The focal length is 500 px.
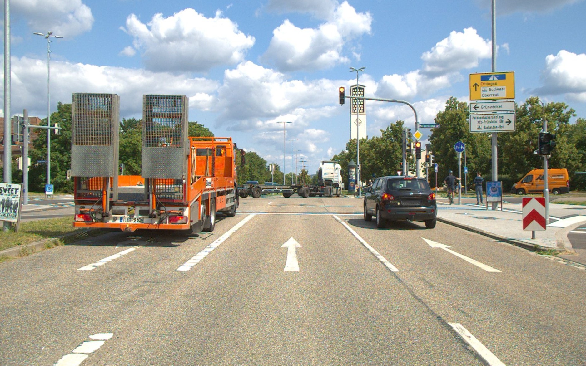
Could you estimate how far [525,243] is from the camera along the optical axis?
1144 cm

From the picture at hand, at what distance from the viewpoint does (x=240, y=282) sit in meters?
7.44

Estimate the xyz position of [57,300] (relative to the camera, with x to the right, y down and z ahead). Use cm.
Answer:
(-297, 141, 641)

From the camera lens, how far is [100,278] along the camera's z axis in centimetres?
763

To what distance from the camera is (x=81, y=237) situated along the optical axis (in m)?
12.5

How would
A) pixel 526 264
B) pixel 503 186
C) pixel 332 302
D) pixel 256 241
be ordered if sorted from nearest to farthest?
pixel 332 302 → pixel 526 264 → pixel 256 241 → pixel 503 186

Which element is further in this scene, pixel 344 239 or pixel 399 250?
pixel 344 239

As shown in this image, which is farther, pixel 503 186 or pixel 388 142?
pixel 388 142

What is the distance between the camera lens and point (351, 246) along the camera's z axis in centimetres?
1130

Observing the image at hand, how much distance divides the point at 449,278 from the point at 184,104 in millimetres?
6397

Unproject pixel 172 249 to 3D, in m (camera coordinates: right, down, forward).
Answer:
(-2.61, 1.38, 10.98)

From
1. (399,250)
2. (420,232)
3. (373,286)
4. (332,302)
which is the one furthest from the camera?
(420,232)

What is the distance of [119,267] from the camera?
8.66 meters

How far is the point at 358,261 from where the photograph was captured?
9.35m

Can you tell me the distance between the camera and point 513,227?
49.9 feet

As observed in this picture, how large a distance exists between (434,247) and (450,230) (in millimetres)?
3907

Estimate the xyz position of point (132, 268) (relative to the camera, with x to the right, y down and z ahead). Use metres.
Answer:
(-2.72, 1.39, 8.57)

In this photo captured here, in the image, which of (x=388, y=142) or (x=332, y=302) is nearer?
(x=332, y=302)

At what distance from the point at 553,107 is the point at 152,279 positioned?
55.3 m

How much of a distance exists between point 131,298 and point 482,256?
6818 mm

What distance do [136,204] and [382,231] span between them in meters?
6.99

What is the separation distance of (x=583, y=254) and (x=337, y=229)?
22.2 feet

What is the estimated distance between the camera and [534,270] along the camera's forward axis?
851 cm
